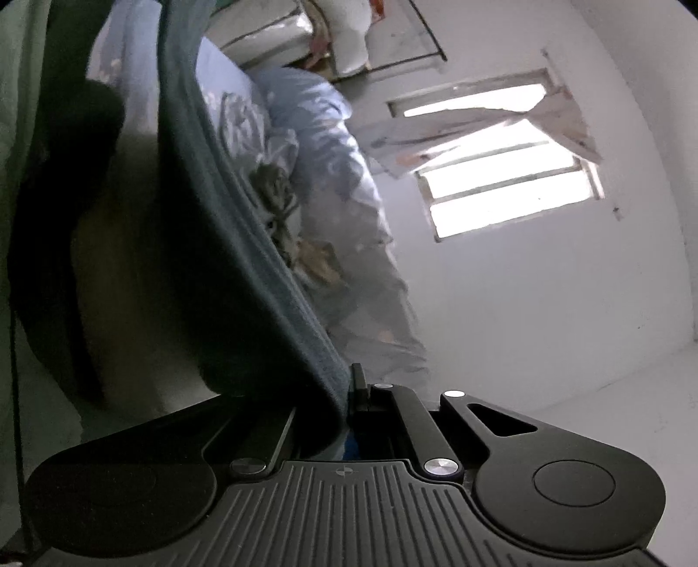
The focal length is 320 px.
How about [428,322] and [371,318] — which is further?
[428,322]

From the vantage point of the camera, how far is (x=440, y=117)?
152.9 centimetres

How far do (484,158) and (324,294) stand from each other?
1264 mm

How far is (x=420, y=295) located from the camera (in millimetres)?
1714

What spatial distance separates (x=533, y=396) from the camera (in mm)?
1558

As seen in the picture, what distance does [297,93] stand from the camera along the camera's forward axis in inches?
43.92

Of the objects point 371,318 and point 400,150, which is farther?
point 400,150

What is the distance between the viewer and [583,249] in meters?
1.464

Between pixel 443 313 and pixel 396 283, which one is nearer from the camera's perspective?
pixel 396 283

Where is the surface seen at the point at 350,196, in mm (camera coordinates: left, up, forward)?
(-18, 337, 1141)

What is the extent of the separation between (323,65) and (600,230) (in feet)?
5.799

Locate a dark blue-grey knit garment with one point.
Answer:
(227, 218)

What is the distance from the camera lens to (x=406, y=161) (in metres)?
1.624

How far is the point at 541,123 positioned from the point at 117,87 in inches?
74.27

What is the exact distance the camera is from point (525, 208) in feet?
5.288

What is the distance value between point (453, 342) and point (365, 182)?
97.1cm

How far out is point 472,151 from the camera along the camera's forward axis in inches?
63.69

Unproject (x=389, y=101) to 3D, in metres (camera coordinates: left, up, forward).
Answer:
(-0.257, 1.109, 1.683)
